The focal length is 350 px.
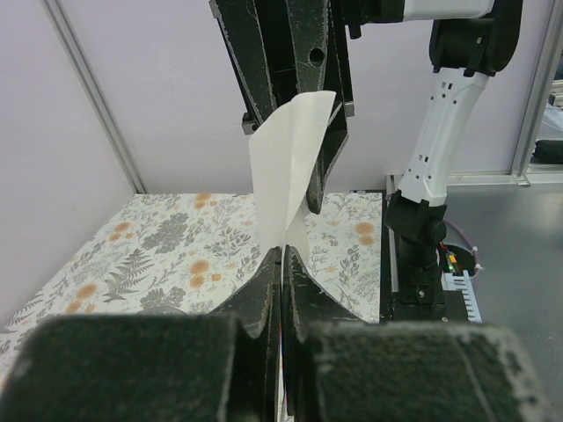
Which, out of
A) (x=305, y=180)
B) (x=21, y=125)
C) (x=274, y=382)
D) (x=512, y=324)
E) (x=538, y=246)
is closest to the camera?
(x=274, y=382)

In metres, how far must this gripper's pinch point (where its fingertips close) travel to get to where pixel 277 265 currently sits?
0.028

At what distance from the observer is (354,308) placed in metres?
0.575

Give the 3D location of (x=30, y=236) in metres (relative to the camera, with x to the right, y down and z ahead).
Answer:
(-0.549, 0.053, 0.730)

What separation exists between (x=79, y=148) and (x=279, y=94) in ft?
2.739

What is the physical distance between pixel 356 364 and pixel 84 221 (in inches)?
38.68

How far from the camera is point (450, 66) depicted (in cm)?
46.1

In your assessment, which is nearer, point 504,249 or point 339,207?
point 504,249

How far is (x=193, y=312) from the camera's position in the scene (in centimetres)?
62.0

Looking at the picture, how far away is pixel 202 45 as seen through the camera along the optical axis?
0.771 meters

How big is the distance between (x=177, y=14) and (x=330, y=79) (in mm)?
694

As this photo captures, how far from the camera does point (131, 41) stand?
0.797 meters

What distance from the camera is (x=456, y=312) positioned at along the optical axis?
534 millimetres

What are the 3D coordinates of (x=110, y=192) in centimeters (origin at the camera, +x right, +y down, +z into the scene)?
(-48.9, -5.3, 94.9)

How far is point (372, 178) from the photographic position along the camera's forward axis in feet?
2.941

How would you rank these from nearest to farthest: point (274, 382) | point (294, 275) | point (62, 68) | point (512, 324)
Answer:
point (274, 382) < point (294, 275) < point (512, 324) < point (62, 68)

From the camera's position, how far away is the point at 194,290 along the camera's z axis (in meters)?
0.663

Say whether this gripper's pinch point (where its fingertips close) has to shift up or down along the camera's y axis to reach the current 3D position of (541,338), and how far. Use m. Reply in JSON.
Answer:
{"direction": "down", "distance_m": 0.160}

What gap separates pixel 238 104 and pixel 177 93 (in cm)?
15.9

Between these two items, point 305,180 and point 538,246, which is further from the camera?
point 538,246

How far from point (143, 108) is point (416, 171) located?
2.340 ft

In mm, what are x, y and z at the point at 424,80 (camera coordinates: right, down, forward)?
(294, -282, 732)

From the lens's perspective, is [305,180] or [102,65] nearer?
[305,180]

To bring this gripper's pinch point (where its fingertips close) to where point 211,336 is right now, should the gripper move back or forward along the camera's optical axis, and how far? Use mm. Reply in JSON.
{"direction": "back", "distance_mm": 114}

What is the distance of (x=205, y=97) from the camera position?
0.845 meters

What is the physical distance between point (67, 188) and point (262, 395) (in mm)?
921

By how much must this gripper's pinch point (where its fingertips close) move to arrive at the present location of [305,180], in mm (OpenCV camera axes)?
(11, -35, 17)
